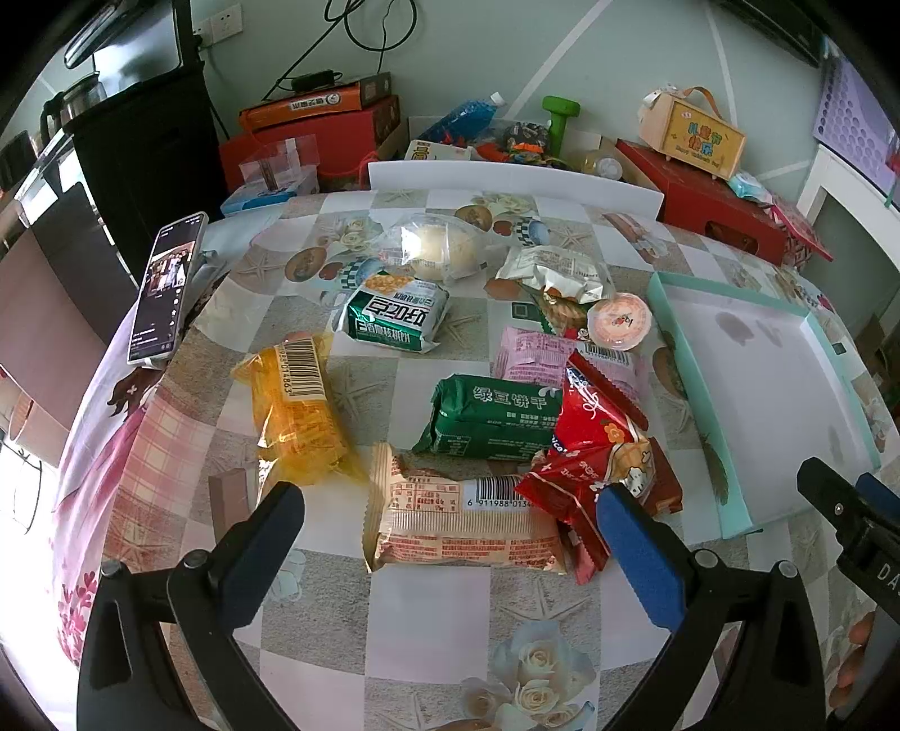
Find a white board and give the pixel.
x=507, y=180

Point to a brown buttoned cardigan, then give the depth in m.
No brown buttoned cardigan in this image.

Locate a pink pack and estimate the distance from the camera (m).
x=540, y=355, 0.20 m

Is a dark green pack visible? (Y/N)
Y.

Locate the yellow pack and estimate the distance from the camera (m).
x=298, y=405, 0.16 m

